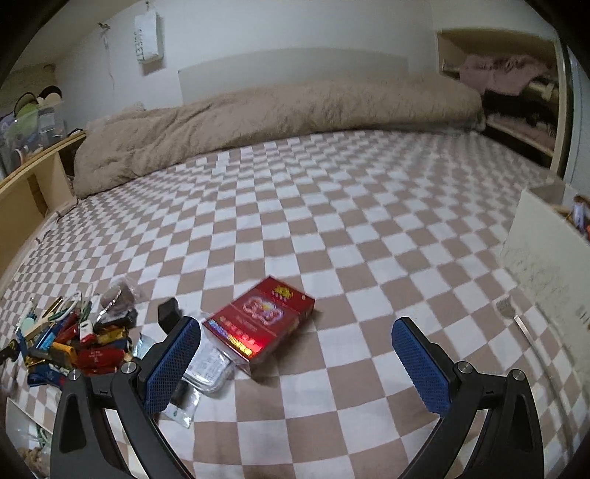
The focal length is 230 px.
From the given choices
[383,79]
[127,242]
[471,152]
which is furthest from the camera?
[383,79]

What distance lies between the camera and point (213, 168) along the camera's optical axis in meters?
0.597

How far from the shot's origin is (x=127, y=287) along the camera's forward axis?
23.8 cm

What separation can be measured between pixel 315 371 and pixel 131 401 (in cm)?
15.0

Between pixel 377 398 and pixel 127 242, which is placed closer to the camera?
pixel 377 398

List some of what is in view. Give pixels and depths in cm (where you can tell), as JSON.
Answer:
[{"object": "white container", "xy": [545, 251]}, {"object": "red box", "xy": [263, 324], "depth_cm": 17.6}]

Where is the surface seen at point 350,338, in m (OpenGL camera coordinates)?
(0.048, -0.076, -0.190)

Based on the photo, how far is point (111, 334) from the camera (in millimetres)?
197

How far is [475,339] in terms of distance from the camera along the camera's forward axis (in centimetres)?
15.9

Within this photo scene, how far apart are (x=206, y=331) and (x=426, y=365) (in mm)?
164

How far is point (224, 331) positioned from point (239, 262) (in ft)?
0.425

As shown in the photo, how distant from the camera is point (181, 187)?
52.0 centimetres

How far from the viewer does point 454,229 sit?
286 millimetres

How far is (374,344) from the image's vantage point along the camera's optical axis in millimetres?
181

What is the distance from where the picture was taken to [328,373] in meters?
0.167

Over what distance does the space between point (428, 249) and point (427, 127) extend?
0.740 meters

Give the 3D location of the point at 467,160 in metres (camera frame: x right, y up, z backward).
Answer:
(0.501, 0.274, -0.490)

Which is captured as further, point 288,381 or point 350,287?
point 350,287
